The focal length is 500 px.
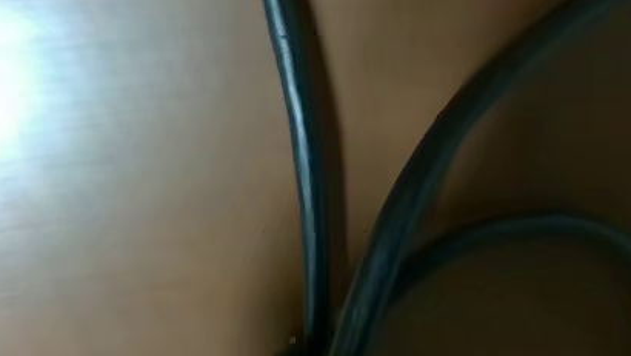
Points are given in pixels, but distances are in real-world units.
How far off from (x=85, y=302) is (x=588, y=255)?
93 mm

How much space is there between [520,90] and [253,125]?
4.4cm

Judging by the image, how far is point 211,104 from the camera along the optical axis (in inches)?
3.15

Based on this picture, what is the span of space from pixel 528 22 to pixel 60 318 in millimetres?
95

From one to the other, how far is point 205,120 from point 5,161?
33 mm

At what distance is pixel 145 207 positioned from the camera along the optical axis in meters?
0.084

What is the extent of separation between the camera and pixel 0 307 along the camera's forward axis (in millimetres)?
87

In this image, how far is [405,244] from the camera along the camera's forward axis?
0.084m

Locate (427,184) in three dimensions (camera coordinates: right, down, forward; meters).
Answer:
(0.019, 0.001, 0.084)

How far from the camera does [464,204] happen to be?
8.7cm

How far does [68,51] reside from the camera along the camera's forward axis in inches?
2.96

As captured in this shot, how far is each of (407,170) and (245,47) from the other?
0.108 ft

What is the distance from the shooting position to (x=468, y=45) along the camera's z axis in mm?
81

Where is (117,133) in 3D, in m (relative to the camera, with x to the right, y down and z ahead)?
(-0.032, -0.007, 0.080)

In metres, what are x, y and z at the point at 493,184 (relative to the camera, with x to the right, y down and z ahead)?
(0.031, 0.001, 0.086)

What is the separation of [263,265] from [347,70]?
0.121 feet

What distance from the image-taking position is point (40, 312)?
8.8 cm

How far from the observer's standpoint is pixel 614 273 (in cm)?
9.5
